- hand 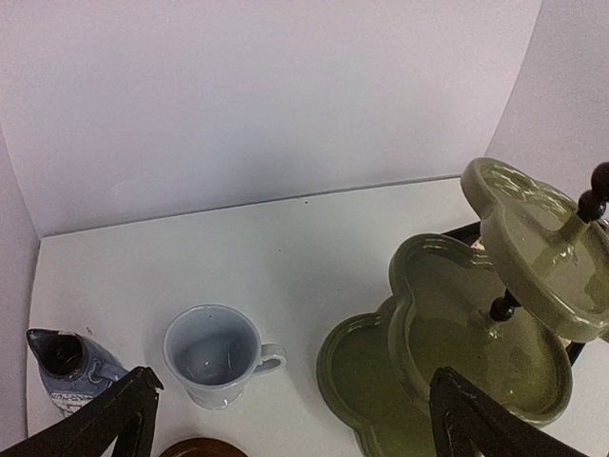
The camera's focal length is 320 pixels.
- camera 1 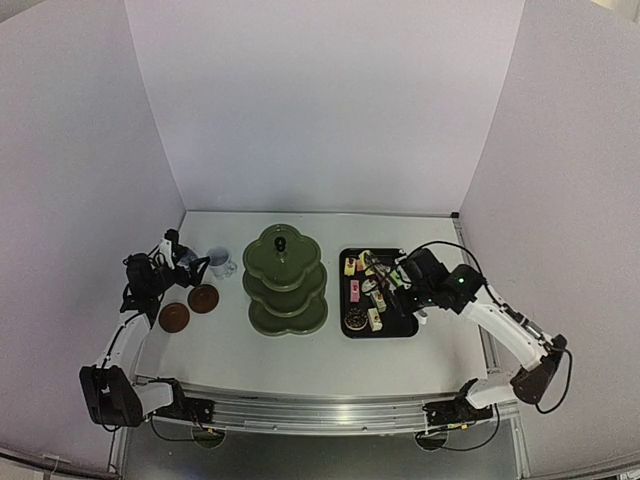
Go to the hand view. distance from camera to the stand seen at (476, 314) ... 275 millimeters
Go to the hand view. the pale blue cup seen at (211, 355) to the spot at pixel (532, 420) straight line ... 312 millimeters
